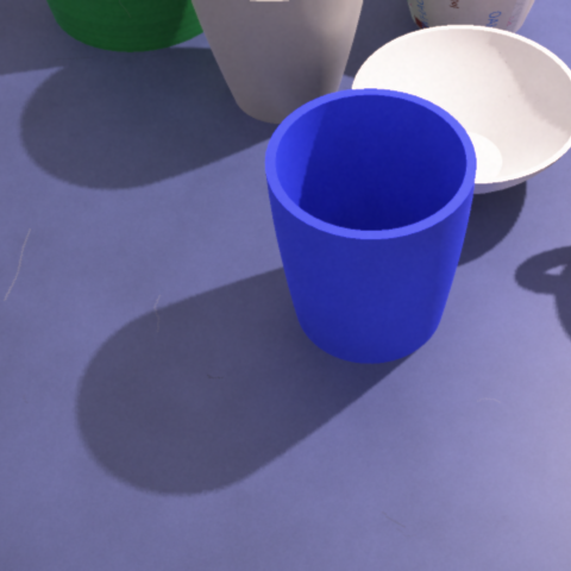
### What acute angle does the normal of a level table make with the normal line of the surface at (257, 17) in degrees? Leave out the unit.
84

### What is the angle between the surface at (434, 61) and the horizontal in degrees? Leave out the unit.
54

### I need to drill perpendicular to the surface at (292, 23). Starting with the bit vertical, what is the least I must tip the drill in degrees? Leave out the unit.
82

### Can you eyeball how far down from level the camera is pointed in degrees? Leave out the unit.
52

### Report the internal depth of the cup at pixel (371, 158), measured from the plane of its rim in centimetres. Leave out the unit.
8.6

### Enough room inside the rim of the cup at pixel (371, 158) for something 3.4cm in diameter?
Yes

